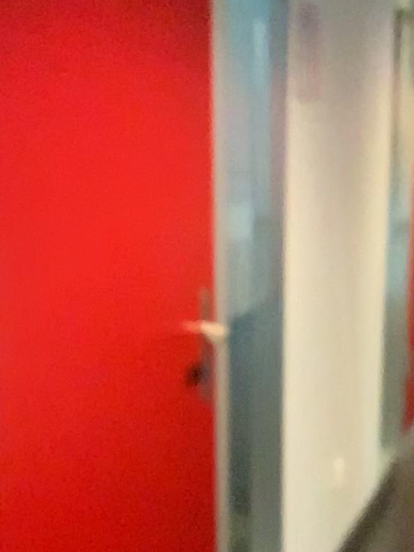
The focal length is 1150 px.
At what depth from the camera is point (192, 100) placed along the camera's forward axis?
2.19m

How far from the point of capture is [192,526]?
7.54ft

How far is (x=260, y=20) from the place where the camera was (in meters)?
2.75

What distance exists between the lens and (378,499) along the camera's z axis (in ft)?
13.2

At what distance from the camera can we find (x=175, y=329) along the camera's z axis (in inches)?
85.5

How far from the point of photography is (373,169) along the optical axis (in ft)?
11.9

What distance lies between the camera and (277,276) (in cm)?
294

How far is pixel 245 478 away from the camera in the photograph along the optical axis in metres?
2.85

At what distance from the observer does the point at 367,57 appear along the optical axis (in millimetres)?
3436

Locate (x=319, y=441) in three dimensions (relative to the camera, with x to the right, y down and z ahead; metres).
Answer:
(0.33, 0.49, 3.37)
